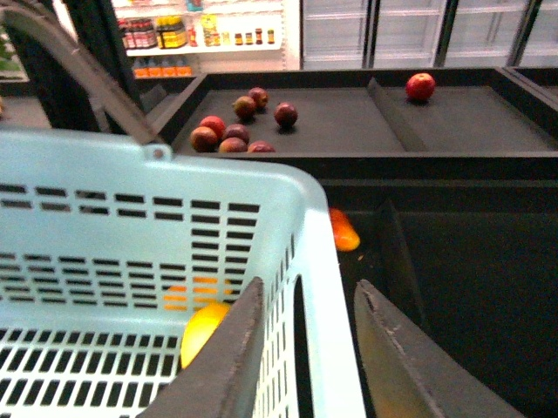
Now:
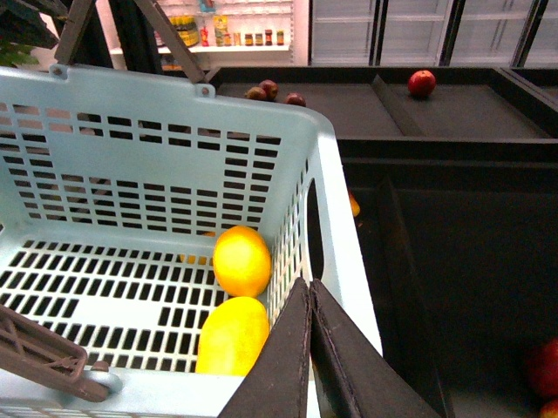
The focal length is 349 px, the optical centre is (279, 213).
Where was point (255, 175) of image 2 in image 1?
[230, 246]
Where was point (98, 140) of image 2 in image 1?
[27, 214]
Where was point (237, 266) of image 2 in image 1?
hidden
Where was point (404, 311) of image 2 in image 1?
hidden
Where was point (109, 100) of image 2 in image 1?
[36, 168]
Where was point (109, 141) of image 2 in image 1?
[42, 214]
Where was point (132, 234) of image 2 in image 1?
[85, 312]
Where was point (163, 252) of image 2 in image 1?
[124, 332]
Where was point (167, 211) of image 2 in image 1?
[126, 286]
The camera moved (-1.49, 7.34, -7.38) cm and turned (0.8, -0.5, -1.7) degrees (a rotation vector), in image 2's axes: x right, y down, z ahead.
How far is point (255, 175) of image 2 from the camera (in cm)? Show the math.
Match in image 1: (230, 246)
Lens distortion: small
Corrected for the turn = (230, 246) rotated by (-0.8, 0.5, 1.7) degrees = (232, 249)
Shift in y = 249 - 175 = 74 px
Pixels from centre = 249 - 213 = 36 px
Depth = (focal length * move down - pixels from centre * move ahead) / shift = (349 * 7.34 - 36 * (-7.38)) / 74 = (2561.66 - (-265.68)) / 74 = 2827.34 / 74 = 38.2 cm
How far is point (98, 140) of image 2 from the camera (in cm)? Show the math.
Match in image 1: (27, 214)
Lens distortion: small
Corrected for the turn = (27, 214) rotated by (-0.8, 0.5, 1.7) degrees = (32, 211)
Shift in y = 211 - 140 = 71 px
Pixels from centre = 211 - 213 = -2 px
Depth = (focal length * move down - pixels from centre * move ahead) / shift = (349 * 7.34 - (-2) * (-7.38)) / 71 = (2561.66 - 14.76) / 71 = 2546.9 / 71 = 35.9 cm
